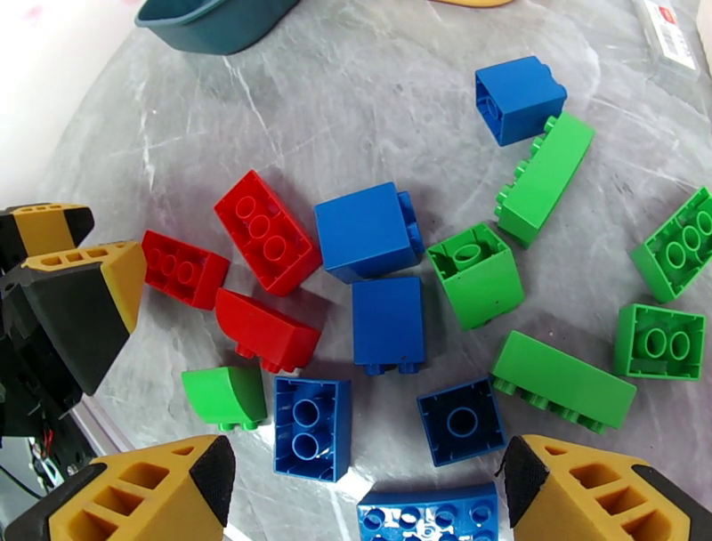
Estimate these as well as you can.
Prompt: From where the camera sits, does point (290,440) lie nearer than the blue brick at (429,520)?
a. Yes
b. No
Response: b. No

Prompt: Which sits in front relative to the camera, point (165,228) or point (431,106)?
a. point (165,228)
b. point (431,106)
Response: b. point (431,106)

Prompt: Taking depth into account, what's the distance between the blue brick at (429,520) and point (320,72)?
a. 124 mm
b. 183 mm
c. 396 mm
d. 269 mm
Response: d. 269 mm

Prompt: In this picture, how far from the camera is point (103,369)?
a. 195 mm
b. 304 mm
c. 473 mm
d. 125 mm
Response: d. 125 mm

